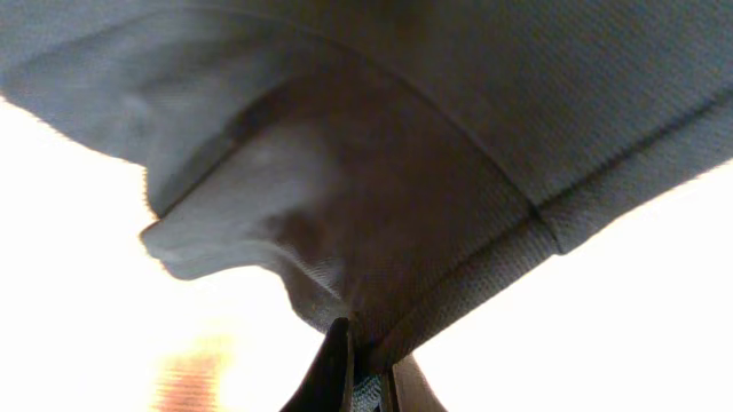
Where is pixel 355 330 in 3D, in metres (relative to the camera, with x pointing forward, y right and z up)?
(0.088, -0.003, -0.029)

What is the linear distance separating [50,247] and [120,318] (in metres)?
0.057

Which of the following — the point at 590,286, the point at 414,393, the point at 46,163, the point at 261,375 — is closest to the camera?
the point at 414,393

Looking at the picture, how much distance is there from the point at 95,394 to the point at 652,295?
36.6cm

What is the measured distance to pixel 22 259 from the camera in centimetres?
19.6

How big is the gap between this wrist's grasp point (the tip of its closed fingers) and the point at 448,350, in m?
0.144

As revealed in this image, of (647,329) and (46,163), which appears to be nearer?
(46,163)

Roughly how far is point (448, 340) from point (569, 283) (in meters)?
0.073

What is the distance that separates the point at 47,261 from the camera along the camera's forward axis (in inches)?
7.73

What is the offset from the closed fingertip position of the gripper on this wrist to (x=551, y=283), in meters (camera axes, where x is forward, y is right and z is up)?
(0.091, 0.093, -0.004)

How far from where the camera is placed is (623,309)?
19.3 cm

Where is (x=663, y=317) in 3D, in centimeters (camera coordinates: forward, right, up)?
(19.5, 15.7, -5.9)

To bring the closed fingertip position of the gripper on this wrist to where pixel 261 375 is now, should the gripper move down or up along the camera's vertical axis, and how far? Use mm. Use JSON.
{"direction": "down", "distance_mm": 78}

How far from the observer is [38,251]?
0.193 meters

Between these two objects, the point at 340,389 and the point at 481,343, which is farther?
the point at 481,343

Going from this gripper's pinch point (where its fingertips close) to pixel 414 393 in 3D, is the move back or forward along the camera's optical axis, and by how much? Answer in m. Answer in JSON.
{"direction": "back", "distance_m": 0.036}

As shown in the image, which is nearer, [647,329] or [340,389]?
[340,389]

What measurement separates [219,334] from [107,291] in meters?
0.066

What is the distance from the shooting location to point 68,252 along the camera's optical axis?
19.2 centimetres

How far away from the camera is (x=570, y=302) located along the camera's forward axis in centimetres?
19.3

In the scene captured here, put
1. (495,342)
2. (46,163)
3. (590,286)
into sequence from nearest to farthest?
(46,163)
(590,286)
(495,342)

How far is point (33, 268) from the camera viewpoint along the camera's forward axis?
0.200 meters

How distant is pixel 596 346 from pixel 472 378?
74mm

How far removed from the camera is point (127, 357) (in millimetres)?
242

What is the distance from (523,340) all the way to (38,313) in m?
0.287

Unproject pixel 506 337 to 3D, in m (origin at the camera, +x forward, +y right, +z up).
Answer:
(0.210, 0.078, -0.074)

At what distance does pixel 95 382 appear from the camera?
0.856 ft
